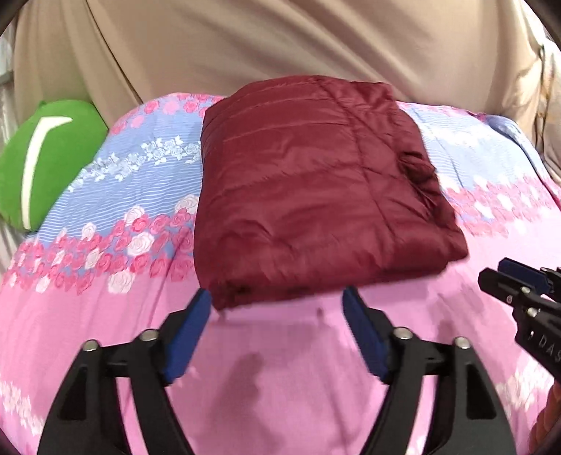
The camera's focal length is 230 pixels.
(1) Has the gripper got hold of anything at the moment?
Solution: No, its jaws are open and empty
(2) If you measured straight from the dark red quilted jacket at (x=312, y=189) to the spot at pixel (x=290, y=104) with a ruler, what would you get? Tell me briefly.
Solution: Estimated: 4.4 inches.
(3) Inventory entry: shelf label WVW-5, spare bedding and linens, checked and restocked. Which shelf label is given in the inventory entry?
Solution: The shelf label given is WVW-5.
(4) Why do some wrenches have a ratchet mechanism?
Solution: A ratchet lets you keep turning a fastener in one direction without lifting the wrench off and repositioning it.
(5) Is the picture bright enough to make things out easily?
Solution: Yes, the scene is brightly lit and the main items are easy to make out.
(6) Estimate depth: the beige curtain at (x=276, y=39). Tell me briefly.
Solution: Depth: 13.3 inches.
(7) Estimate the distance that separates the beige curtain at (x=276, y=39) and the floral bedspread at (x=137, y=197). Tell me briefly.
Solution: Close to 15.6 inches.
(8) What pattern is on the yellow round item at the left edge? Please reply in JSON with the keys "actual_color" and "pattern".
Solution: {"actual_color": "green, not yellow", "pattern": "a white stripe"}
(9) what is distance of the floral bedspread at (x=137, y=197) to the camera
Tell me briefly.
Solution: Estimated at 11.1 inches.
